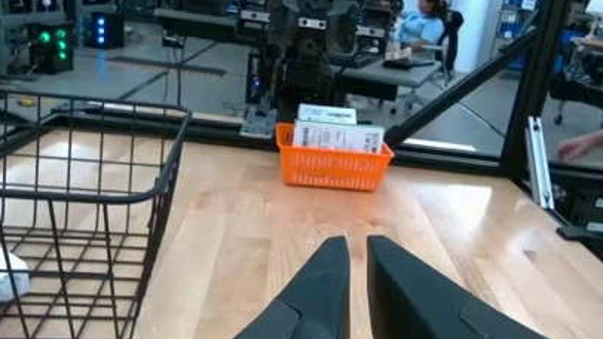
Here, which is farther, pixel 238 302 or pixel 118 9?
pixel 118 9

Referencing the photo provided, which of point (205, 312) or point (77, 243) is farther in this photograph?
point (77, 243)

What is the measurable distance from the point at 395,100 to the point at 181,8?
668 millimetres

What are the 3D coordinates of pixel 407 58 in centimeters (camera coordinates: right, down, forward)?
(30.8, -32.0, 138.8)

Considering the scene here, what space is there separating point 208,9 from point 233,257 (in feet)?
3.517

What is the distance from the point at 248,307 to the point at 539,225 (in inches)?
16.41

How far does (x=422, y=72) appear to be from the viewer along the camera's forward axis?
1.373m

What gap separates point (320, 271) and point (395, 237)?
1.486ft

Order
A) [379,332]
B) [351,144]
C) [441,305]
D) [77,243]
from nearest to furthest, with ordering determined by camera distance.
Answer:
[441,305], [379,332], [77,243], [351,144]

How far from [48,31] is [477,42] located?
3633 mm

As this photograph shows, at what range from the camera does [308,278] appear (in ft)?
0.270

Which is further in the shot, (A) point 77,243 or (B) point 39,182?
(B) point 39,182

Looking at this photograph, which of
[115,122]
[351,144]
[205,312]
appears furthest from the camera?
[115,122]

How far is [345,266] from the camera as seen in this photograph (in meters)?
0.089

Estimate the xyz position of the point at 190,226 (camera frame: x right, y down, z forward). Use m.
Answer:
(-0.111, 0.058, 0.487)

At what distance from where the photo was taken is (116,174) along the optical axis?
0.581 m

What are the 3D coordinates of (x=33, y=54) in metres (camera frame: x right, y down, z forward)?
(-2.147, -0.921, 3.860)

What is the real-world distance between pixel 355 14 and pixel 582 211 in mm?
523

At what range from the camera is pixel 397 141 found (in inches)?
29.89

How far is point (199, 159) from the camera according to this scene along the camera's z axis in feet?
2.204

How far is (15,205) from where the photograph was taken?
1.566 feet

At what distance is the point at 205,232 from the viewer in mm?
481

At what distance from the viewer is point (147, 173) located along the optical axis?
0.601 m
